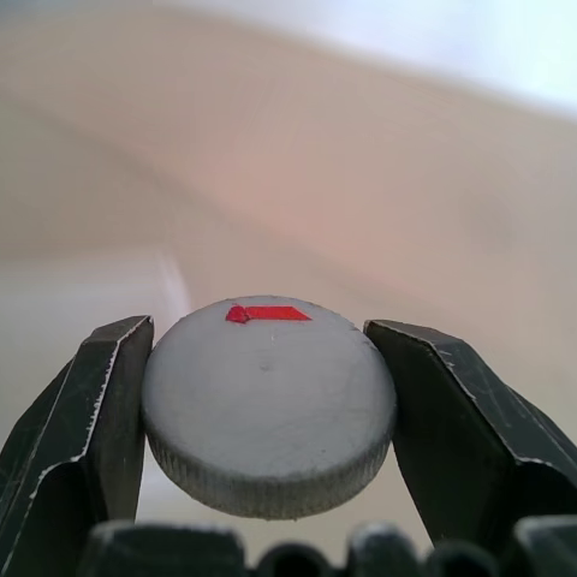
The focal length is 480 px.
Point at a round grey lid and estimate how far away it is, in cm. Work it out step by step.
Position in the image: (267, 403)
Opposite edges: (142, 396), (394, 418)
Size in the image = sqrt((394 - 142)^2 + (418 - 396)^2) = 253 px
True size ≈ 4.4 cm
Depth = focal length * true size / size in the image = 480 * 4.4 / 253 = 8.3 cm
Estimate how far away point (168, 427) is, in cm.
7.8
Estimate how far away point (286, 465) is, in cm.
7.1
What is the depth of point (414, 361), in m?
0.080
